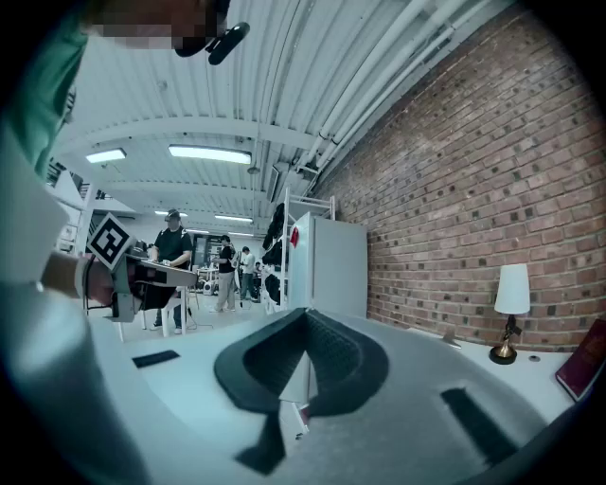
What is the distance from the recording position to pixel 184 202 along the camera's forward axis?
3738 mm

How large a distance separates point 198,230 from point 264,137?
4270 mm

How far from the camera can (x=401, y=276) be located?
2.880 ft

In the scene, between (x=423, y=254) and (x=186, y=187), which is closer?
(x=423, y=254)

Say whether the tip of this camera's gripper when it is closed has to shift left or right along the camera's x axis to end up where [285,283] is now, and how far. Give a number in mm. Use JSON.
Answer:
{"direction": "left", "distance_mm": 193}

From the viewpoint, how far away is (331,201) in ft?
5.773

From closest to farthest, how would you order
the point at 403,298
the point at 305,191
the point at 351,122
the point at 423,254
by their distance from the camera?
the point at 423,254, the point at 403,298, the point at 351,122, the point at 305,191

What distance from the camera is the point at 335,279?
994 mm

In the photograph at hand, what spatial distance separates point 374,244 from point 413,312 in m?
0.610

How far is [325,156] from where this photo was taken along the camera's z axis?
1.682 m

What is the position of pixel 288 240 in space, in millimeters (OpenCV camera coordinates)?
(-176, 21, 1491)

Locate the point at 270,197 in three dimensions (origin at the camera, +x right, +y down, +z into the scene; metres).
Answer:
(-0.786, -0.922, 3.117)

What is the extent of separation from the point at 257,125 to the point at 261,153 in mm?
663

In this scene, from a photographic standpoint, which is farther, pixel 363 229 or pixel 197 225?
pixel 197 225

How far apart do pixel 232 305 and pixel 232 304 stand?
0.91 inches

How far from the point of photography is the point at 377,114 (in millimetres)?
1072

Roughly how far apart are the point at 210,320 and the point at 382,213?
3.225 m

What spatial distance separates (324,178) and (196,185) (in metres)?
3.173

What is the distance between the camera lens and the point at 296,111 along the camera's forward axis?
1.427m

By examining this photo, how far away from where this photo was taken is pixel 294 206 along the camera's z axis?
5.479 feet

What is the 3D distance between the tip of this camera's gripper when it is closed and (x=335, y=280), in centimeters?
94.9

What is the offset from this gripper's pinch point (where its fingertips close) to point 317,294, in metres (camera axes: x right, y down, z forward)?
(0.093, 0.327, 0.820)

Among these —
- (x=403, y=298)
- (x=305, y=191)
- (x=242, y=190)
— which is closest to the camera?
(x=403, y=298)

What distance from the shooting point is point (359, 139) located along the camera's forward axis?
55.85 inches

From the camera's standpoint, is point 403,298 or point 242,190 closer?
point 403,298

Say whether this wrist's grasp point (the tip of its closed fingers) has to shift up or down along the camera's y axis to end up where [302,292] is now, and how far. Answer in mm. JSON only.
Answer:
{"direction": "down", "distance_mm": 328}

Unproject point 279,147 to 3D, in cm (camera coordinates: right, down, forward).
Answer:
(-40.9, -147.4, 207.1)
